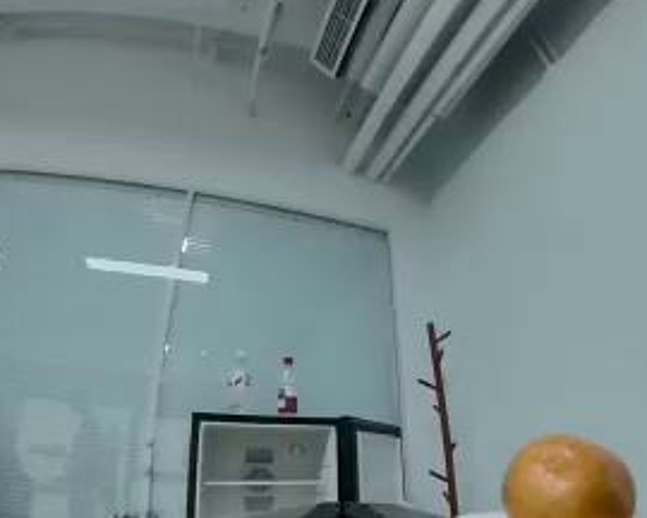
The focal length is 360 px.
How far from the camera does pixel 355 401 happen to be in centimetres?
144.6

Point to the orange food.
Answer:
(569,495)

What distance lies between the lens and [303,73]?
239.6cm

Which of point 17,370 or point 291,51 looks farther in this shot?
point 291,51

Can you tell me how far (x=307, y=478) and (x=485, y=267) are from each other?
3.774 ft

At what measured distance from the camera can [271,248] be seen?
1.705 m

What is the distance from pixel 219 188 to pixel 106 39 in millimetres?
1521

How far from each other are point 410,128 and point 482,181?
1.449 feet

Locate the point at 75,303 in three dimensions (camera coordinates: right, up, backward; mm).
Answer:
(-1010, -148, -1311)

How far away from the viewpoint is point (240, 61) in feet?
7.567

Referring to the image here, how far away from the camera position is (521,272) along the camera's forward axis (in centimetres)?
132.4

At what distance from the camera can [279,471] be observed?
3.146 feet

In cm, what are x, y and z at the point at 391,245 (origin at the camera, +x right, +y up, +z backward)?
(36.2, 7.5, -191.7)

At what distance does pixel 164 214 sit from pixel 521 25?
192.3 cm

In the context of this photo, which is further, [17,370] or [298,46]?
[298,46]

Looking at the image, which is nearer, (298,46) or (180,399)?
(180,399)

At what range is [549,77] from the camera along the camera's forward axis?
4.369ft

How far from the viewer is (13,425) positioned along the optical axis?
3.326 feet
